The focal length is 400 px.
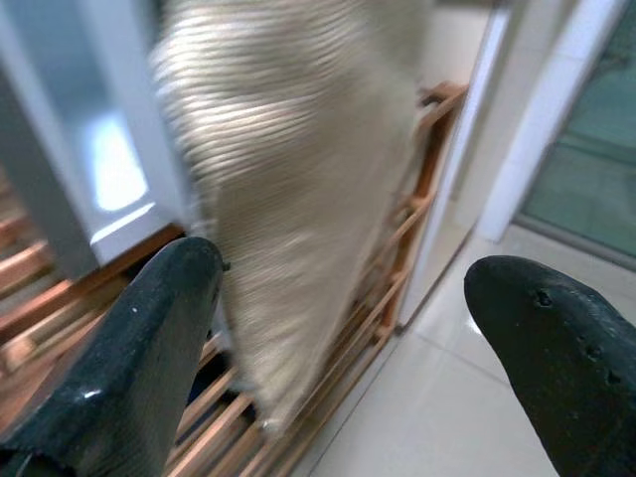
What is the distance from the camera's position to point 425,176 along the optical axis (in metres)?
0.640

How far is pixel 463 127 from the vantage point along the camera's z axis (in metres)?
0.599

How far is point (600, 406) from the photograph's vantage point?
0.062 metres

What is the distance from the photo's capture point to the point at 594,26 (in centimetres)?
86.1

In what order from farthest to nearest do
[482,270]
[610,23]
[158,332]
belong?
1. [610,23]
2. [482,270]
3. [158,332]

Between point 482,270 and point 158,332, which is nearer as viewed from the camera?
point 158,332

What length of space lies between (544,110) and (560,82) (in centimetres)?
6.7

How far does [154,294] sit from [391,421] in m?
0.871

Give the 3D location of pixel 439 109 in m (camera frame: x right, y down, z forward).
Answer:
(0.160, -0.163, 0.529)

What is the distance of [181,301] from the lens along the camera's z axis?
7.2 centimetres

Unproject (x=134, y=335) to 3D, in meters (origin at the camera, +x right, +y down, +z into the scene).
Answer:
(-0.028, 0.016, 0.061)

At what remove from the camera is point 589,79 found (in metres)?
0.998

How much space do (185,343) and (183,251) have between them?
2.0cm

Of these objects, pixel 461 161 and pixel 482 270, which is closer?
pixel 482 270

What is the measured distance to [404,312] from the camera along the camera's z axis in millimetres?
968

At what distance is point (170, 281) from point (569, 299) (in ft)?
0.231

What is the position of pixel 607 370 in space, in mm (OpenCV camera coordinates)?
(44, 21, 61)

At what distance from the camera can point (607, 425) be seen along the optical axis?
0.061 m

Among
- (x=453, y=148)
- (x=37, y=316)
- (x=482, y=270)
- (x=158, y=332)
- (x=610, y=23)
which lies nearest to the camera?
(x=158, y=332)

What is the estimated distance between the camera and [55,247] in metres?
0.224

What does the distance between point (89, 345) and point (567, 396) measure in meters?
0.078
